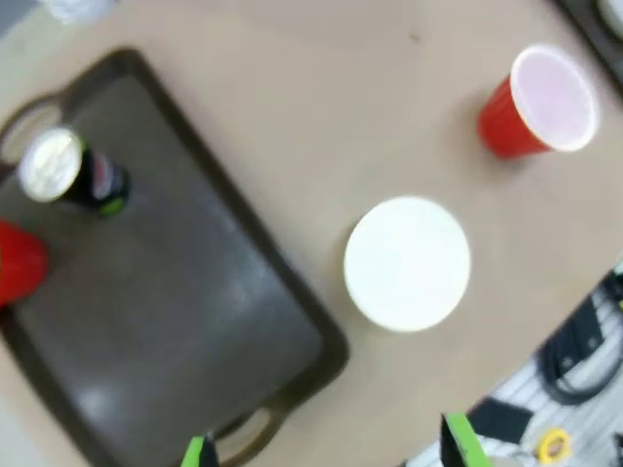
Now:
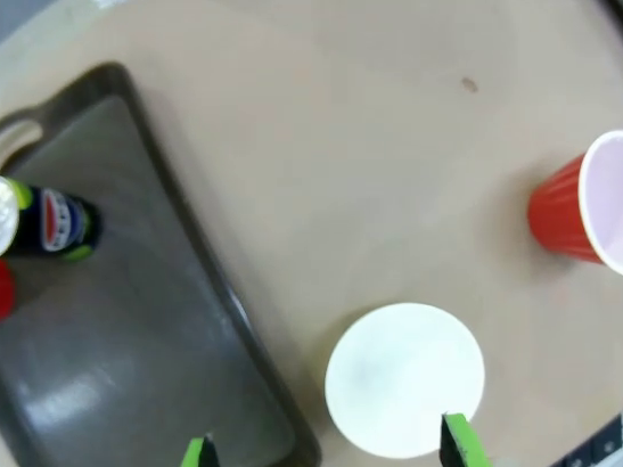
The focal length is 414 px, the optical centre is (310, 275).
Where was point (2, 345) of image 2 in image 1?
[38, 313]
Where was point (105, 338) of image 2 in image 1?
[143, 281]
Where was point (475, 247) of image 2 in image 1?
[441, 160]
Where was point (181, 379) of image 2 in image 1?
[217, 304]
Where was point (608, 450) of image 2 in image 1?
[592, 346]
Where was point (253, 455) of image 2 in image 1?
[289, 363]
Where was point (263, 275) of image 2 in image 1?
[276, 202]
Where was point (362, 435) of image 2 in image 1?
[383, 313]
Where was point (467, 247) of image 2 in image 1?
[435, 161]
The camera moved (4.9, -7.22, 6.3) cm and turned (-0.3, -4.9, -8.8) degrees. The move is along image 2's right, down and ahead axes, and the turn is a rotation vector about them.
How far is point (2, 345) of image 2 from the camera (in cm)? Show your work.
Match in image 1: (38, 313)
Lens distortion: too large to triangulate
Estimated depth ≈ 31.9 cm
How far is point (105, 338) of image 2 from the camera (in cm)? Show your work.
Match in image 1: (143, 281)
Lens distortion: too large to triangulate
Estimated depth ≈ 31.9 cm
